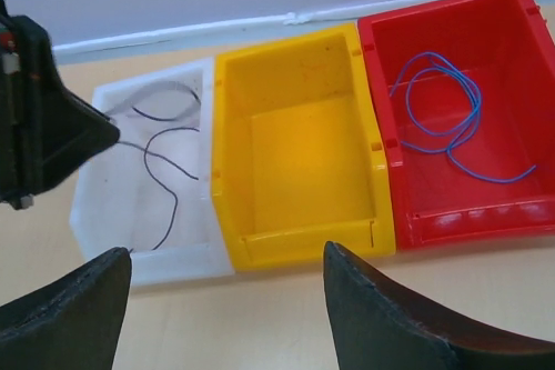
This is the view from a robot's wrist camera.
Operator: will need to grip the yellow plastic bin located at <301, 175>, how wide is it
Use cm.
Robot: 12.0
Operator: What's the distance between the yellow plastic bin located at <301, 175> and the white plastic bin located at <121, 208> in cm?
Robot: 16.9
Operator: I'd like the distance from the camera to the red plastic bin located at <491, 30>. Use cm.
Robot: 34.1
